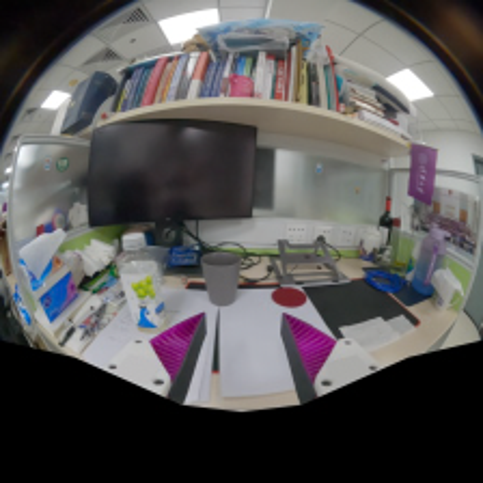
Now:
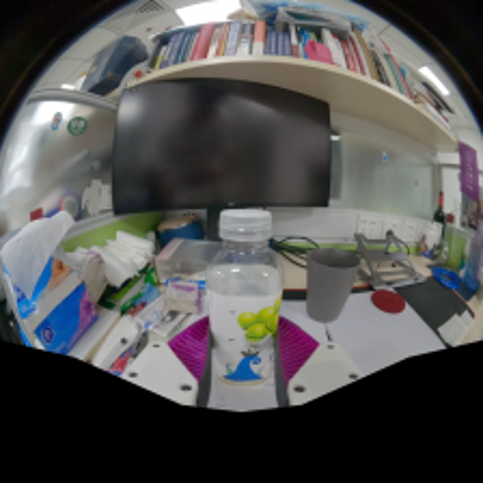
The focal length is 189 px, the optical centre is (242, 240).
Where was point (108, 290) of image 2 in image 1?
[85, 278]
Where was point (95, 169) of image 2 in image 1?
[76, 193]
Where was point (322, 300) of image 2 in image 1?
[212, 288]
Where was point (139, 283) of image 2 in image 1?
[105, 275]
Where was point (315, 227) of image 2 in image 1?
[245, 234]
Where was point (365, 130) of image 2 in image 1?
[299, 145]
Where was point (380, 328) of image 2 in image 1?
[267, 316]
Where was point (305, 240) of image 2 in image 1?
[237, 245]
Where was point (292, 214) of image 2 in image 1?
[224, 224]
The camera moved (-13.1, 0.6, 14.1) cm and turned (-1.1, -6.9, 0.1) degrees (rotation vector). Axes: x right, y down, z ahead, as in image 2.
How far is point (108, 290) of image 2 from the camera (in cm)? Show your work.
Same point in image 1: (85, 278)
Lens distortion: too large to triangulate
Depth by eye ≈ 29.8 cm
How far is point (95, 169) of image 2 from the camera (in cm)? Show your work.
Same point in image 1: (76, 193)
Lens distortion: too large to triangulate
Depth by eye ≈ 29.3 cm
